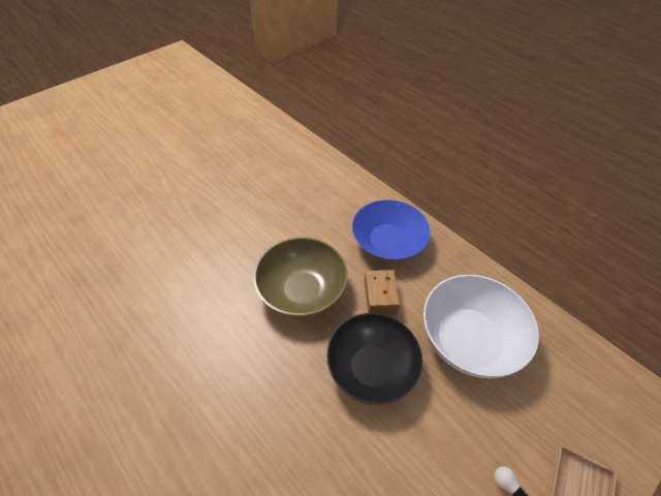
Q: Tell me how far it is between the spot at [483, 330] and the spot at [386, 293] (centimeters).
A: 15.1
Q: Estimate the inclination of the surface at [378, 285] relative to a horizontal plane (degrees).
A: 1
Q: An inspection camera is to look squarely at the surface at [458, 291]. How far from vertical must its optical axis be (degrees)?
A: 56
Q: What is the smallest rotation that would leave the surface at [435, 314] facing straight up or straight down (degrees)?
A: 49
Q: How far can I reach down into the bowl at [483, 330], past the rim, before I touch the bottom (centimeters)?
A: 4.7
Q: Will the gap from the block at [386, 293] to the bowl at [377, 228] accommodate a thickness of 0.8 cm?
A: Yep.
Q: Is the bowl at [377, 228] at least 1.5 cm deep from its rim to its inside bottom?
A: Yep.
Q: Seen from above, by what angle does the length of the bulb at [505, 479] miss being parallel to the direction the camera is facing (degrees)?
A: 38
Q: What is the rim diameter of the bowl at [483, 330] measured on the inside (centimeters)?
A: 14.8
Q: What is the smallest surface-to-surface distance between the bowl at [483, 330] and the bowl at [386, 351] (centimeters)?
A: 1.4
